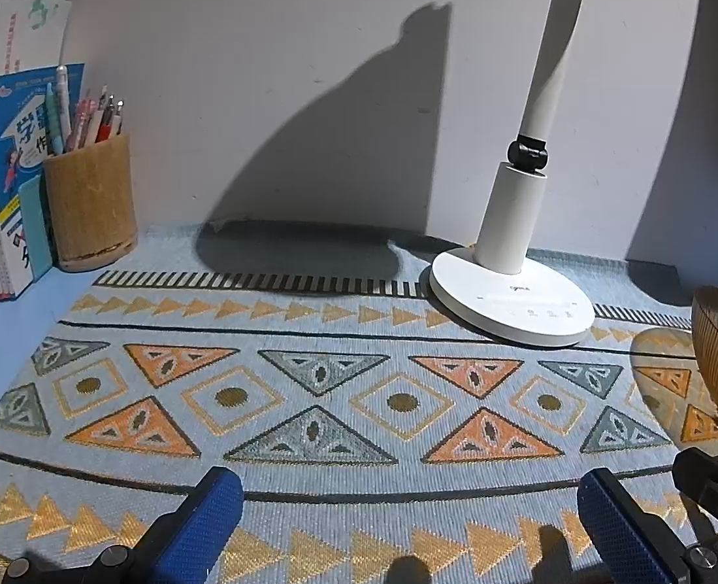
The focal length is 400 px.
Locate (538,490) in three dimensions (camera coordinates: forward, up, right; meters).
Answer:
(0.173, -0.101, 0.091)

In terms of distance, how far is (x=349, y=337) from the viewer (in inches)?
10.92

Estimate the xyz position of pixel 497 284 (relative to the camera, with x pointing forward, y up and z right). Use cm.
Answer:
(34.0, 0.9, 12.2)

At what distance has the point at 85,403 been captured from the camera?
19.4 cm

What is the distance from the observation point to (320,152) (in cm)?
38.7

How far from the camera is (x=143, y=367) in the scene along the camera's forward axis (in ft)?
0.75

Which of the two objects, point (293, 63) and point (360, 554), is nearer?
point (360, 554)

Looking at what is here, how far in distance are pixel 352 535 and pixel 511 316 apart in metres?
0.21

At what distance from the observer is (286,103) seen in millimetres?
360

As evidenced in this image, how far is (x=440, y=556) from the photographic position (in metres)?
0.14

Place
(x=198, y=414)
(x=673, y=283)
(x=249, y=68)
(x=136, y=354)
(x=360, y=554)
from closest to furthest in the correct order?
(x=360, y=554)
(x=198, y=414)
(x=136, y=354)
(x=249, y=68)
(x=673, y=283)

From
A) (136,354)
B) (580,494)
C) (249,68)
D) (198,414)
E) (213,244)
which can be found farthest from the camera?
(213,244)

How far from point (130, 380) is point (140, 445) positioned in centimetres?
5.4

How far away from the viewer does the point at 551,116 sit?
0.991 ft

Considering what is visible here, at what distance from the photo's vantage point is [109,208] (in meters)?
0.33

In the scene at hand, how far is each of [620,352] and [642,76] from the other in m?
0.32

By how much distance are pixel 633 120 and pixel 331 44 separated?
337 millimetres

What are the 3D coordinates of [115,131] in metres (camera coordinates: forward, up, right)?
(0.318, 0.164, -0.239)

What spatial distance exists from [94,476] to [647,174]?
1.920 ft

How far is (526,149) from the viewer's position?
12.45 inches

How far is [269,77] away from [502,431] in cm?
36.4

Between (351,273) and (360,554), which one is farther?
(351,273)

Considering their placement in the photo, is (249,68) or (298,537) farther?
(249,68)
